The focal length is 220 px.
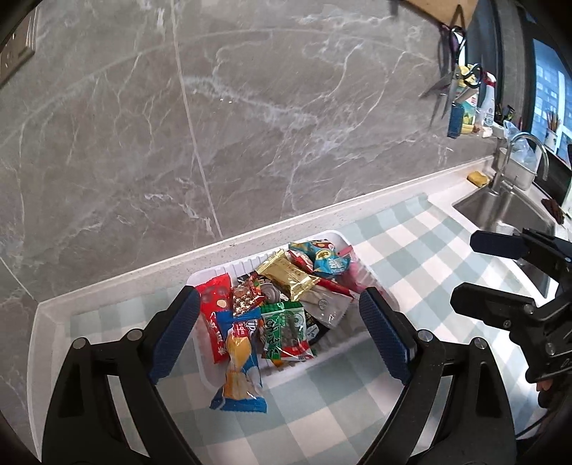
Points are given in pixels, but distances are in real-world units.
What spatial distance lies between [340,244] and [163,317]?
399mm

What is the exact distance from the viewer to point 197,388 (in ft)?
0.844

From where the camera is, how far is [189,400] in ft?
0.787

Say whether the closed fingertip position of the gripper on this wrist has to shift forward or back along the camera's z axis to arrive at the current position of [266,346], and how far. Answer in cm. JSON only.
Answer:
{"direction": "forward", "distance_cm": 14.6}

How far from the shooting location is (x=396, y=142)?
0.437 meters

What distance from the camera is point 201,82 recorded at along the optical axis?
23.1 centimetres

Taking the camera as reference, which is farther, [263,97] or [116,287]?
[116,287]

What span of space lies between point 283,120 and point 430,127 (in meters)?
0.455

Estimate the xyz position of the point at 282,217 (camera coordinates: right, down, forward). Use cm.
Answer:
(0.8, -3.0, 43.5)

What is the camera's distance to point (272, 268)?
1.202 ft

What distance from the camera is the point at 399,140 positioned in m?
0.437

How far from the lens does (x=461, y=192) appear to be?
631mm

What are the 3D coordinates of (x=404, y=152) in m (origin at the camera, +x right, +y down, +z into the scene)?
(0.322, -0.205, 0.468)

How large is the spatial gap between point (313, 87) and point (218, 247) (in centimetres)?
32.7

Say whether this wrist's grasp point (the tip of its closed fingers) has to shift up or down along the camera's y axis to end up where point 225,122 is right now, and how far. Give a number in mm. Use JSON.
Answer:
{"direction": "up", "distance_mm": 192}

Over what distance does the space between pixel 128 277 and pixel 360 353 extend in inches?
17.18

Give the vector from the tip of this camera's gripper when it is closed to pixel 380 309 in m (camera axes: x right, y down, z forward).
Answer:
(0.046, 0.000, -0.043)

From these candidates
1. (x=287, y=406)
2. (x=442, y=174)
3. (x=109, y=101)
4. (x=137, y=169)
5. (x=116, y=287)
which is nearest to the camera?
(x=109, y=101)

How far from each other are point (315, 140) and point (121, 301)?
50.4 centimetres

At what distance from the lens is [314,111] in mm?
323

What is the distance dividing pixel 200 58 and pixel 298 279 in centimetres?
35.1

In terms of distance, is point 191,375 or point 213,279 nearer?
point 191,375

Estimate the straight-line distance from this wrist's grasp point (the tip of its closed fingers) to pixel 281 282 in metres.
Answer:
0.217

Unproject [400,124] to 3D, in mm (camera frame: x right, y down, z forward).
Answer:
(284, -250, 409)

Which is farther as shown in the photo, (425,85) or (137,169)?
(425,85)

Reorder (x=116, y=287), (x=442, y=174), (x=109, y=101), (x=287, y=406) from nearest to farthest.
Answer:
(x=109, y=101)
(x=287, y=406)
(x=116, y=287)
(x=442, y=174)

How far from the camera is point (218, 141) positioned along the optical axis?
0.297 metres
